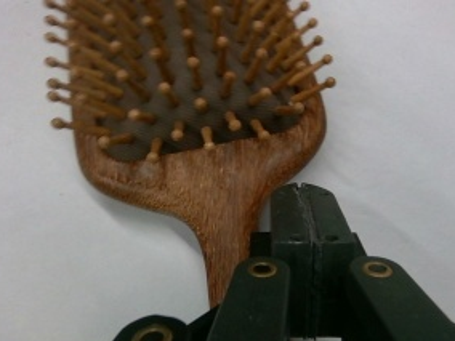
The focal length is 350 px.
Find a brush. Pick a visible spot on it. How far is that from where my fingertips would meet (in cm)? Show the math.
Where the fingertips would meet: at (297, 212), depth ≈ 11.2 cm
Brush: at (189, 92), depth ≈ 9.9 cm
Ahead = object depth - fingertip depth = 9.9 - 11.2 = -1.3 cm
Right of the fingertips ≈ -3.2 cm
Down from the fingertips ≈ -3.5 cm
Distance = √(ahead² + right² + down²) = √((-1.3)² + (-3.2)² + (-3.5)²) = 4.9 cm
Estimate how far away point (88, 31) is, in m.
0.096
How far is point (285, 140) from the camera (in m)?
0.103
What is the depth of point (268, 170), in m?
0.099
